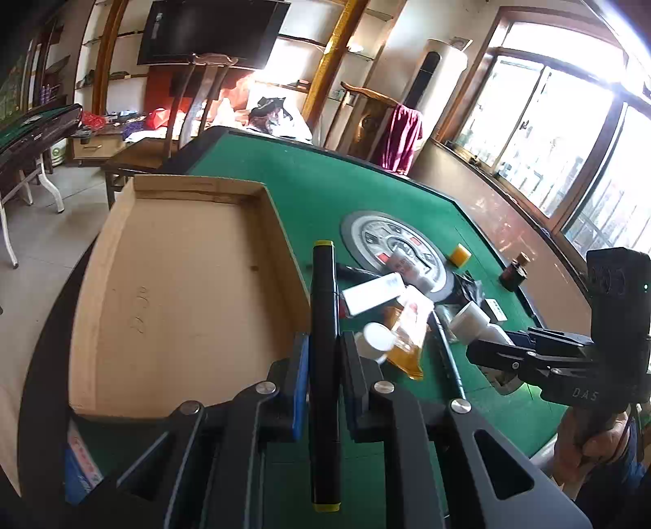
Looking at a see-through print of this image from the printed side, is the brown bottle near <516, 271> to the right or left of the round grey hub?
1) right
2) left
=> 1
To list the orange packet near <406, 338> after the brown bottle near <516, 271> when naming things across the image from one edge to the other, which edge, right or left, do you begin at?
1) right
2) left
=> 1
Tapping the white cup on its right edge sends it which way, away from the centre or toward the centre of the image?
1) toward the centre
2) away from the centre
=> 1
